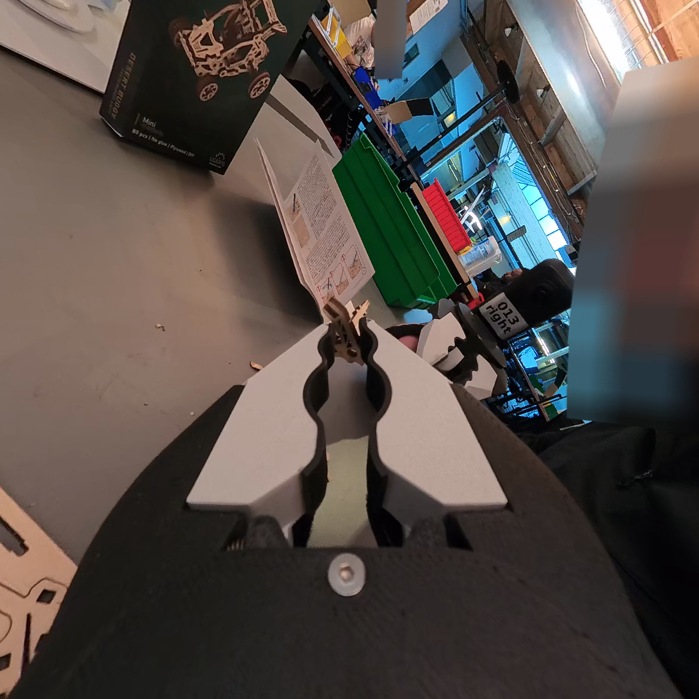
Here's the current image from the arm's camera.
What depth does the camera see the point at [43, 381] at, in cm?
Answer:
The camera is 12.0 centimetres from the point at [43, 381].
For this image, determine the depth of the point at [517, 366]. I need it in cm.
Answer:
Its depth is about 481.0 centimetres.
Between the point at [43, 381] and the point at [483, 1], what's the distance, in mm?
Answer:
My estimate is 7643 millimetres.
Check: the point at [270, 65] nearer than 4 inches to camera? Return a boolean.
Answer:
false
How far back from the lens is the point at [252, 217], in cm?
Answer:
It's 31.0 centimetres away.
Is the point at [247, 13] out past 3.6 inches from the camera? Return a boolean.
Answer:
true
